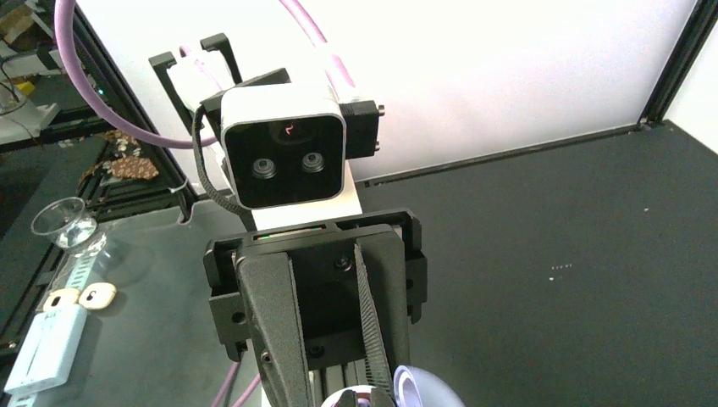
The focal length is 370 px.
What's the range from the camera to the spot at pixel (x=363, y=18)? Answer in cm. Round it. Digits only.
=> 57
How far away does the spot at pixel (x=676, y=97) sit from the point where this was shot? Answer in cm. Round it. Digits only.
=> 75
The spot at pixel (x=99, y=188) is how far from the spot at pixel (x=492, y=36)? Answer in cm. Round it. Digits only.
=> 90
